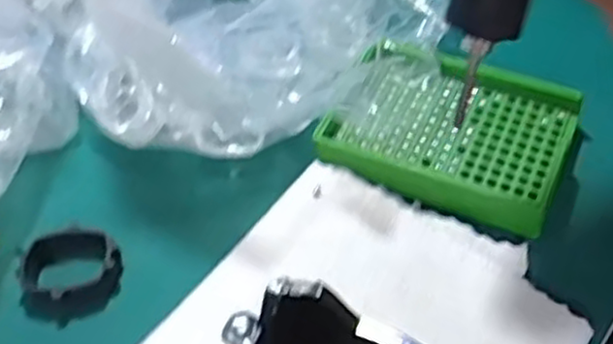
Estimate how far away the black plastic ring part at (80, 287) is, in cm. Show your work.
Edges: (18, 276), (122, 276)
Real span ≈ 5.5 cm
Apparent span = 122 - 18 = 104 px
Focal length ≈ 720 px
Distance = focal length × real span / apparent span = 720 × 5.5 / 104 = 38.1 cm
